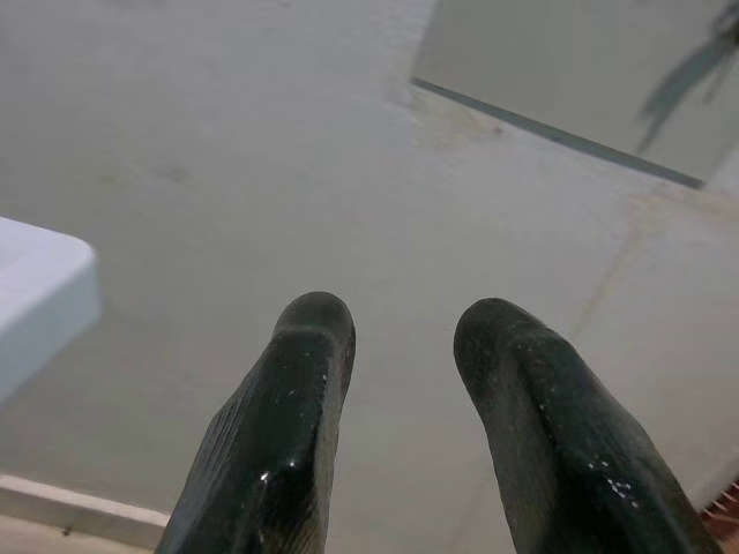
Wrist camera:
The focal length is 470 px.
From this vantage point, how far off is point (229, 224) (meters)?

0.478 m.

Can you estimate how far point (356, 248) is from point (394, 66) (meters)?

0.172 m.

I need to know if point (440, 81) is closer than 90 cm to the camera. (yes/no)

Yes.

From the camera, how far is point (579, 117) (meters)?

0.381 m.

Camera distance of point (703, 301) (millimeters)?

450 mm.

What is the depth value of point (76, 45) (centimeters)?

40.7 cm.

